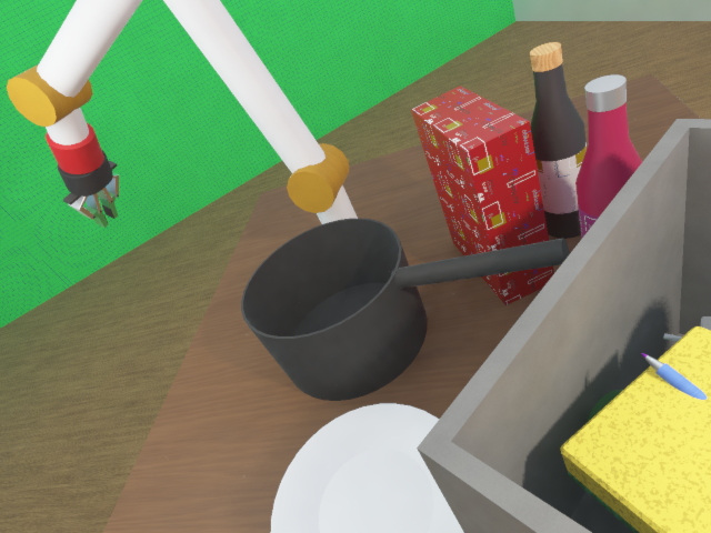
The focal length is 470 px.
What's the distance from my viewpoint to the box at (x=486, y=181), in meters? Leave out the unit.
0.461
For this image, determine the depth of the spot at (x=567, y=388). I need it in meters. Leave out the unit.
0.297
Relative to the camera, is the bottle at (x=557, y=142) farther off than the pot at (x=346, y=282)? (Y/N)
N.
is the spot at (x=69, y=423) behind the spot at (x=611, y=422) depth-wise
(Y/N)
Y.
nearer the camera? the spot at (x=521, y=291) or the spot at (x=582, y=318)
spot at (x=582, y=318)
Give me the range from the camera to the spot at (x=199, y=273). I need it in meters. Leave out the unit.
2.616
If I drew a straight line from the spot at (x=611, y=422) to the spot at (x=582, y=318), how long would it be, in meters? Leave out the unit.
0.061
